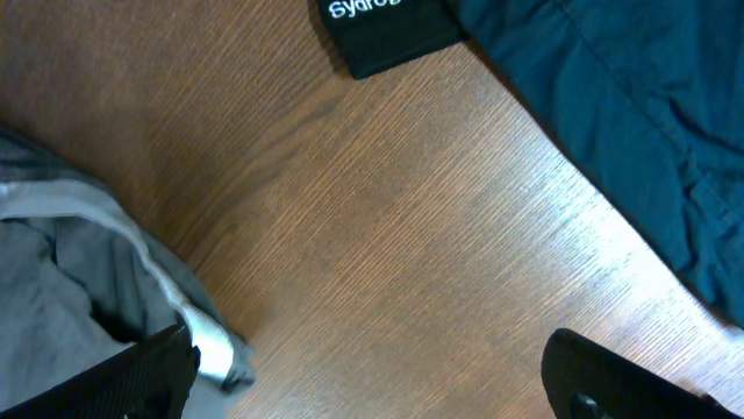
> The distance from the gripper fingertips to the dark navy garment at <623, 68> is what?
I estimate 219 millimeters.
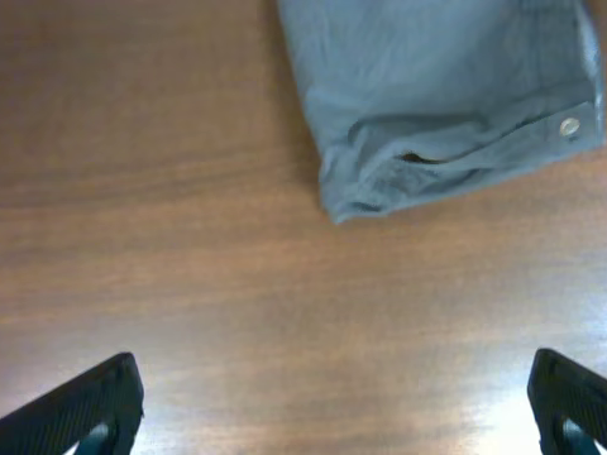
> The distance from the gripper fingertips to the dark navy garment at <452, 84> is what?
I estimate 329 millimeters.
